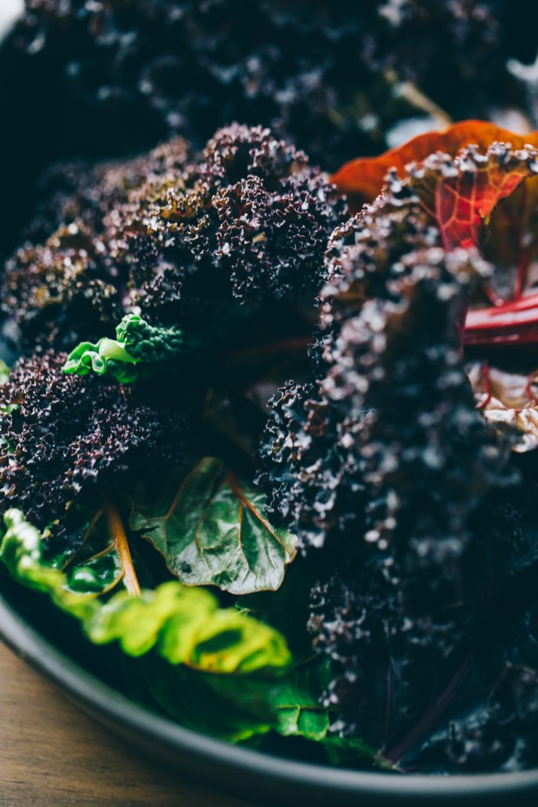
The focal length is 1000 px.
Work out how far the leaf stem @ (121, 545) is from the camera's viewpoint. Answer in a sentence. The leaf stem @ (121, 545) sits about 373 mm away.
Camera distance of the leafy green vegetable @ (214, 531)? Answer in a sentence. The camera is 383 mm from the leafy green vegetable @ (214, 531).
